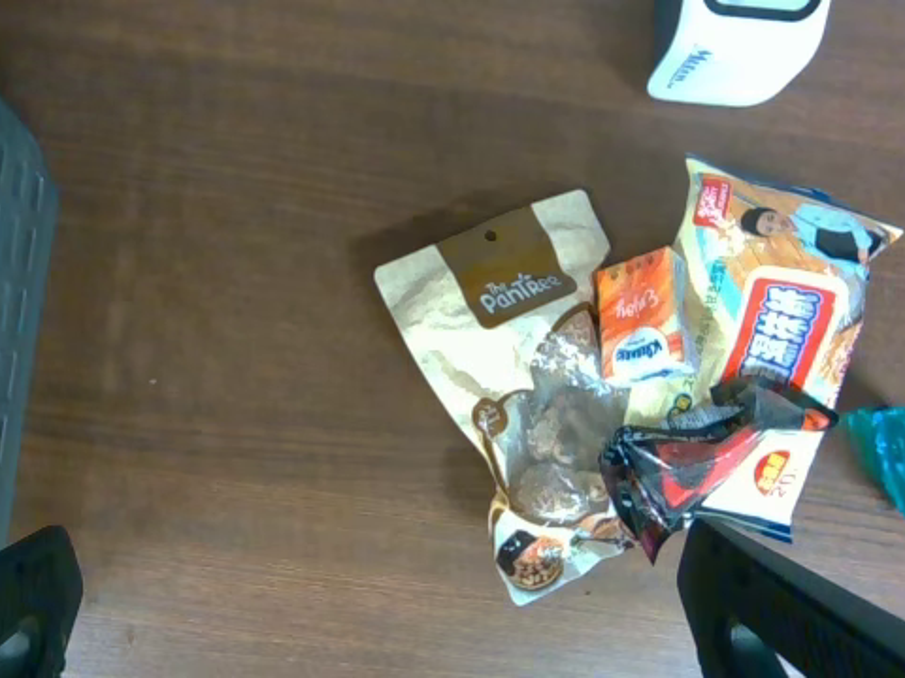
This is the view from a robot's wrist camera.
Question: In the approach direction, what's the distance between the fingertips and the black-and-red wrapper at (685, 469) (inches)?
Answer: about 8.1 inches

Question: What distance lies between the small orange packet at (641, 322) and the tips of the gripper (inches)?
Answer: about 12.0 inches

Question: Lateral shift needed to align the end effector with the black-and-red wrapper at (685, 469) (inches)?
Answer: right by 6.7 inches

